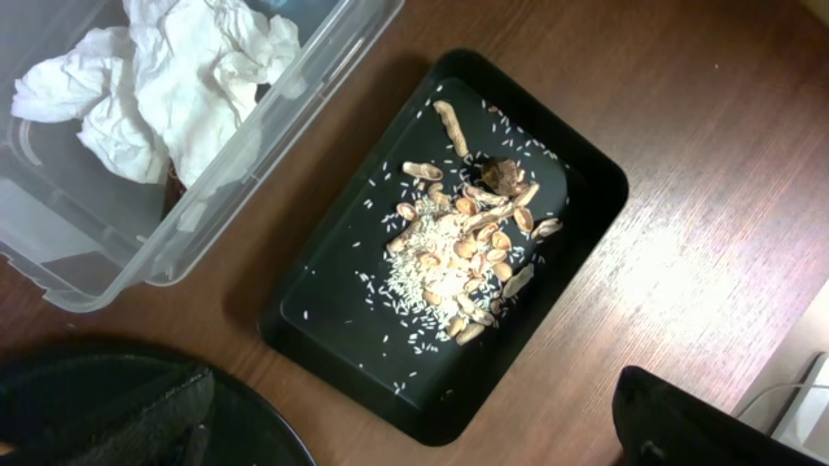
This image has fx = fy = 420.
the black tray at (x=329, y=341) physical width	195mm
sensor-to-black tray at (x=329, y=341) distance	358mm
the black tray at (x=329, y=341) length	280mm
